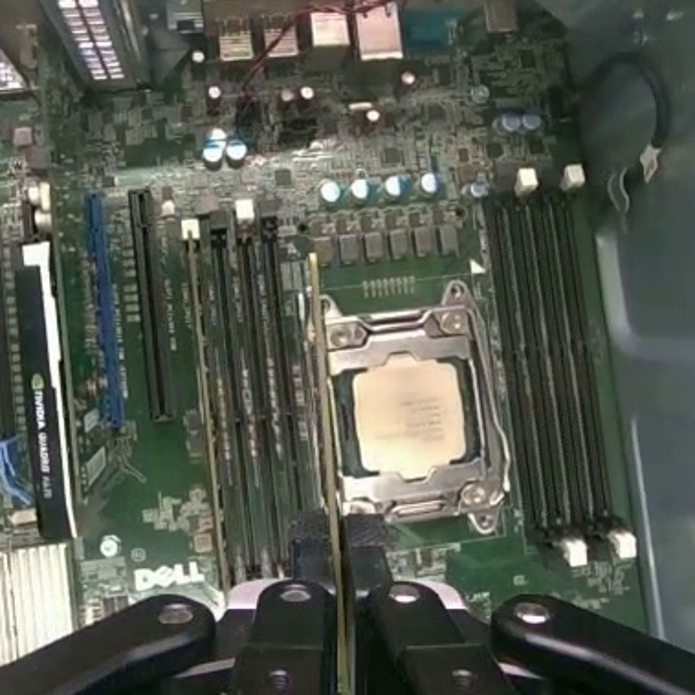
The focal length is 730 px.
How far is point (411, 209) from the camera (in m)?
0.300
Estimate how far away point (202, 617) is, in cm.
10.3
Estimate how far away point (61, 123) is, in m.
0.237
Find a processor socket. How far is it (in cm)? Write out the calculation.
Location: (420, 431)
Edges: (407, 312), (430, 518)
Span in pixels = √((430 − 407)² + (518 − 312)²) = 207 px
True span ≈ 8.2 cm
Depth = focal length × true span / span in pixels = 730 × 8.2 / 207 = 28.9 cm
